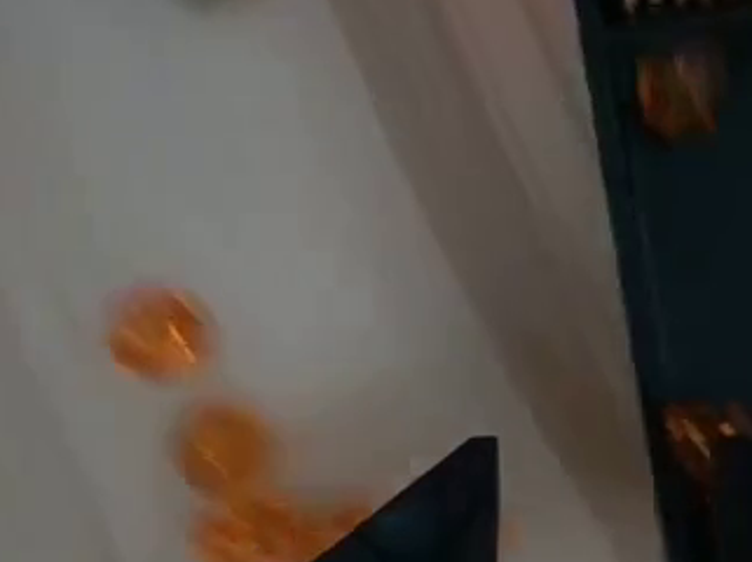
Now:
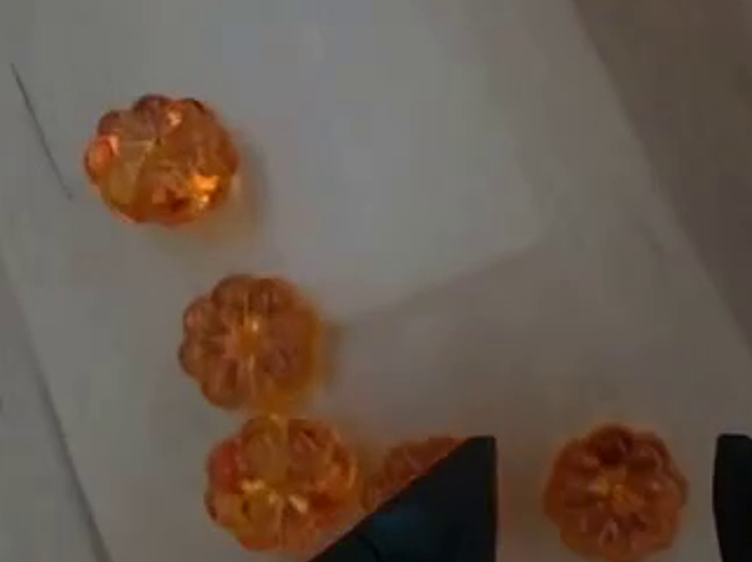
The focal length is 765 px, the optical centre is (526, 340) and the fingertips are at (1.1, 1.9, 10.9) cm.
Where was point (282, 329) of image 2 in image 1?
[243, 437]
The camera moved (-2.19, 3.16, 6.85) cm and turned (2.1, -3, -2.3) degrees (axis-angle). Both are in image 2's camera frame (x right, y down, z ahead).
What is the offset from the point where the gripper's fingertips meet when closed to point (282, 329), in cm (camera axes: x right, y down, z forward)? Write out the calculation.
Same point in image 1: (243, 437)
Lens distortion: small
Without the rotation = (243, 437) rotated by (-2.1, 3, 2.3) degrees = (282, 453)
Disparity in y = 453 − 329 = 124 px
Pixels from centre = 453 − 340 = 113 px
Depth = (focal length × move down − pixels from centre × move ahead) ÷ disparity = (765 × 3.16 − 113 × 6.85) ÷ 124 = (2417.4 − 774.05) ÷ 124 = 1643.35 ÷ 124 = 13.3 cm
Right of the camera = (x − centre x) × depth ÷ focal length = (282 − 526) × 13.3 ÷ 765 = -4.2 cm
Down from the camera = (y − centre y) × depth ÷ focal length = (329 − 340) × 13.3 ÷ 765 = -0.2 cm
Offset = (right, down, depth) − fingertips = (-4.2, -0.2, 13.3) − (1.1, 1.9, 10.9) = (-5.3, -2.1, 2.4) cm
Between the fingers? no
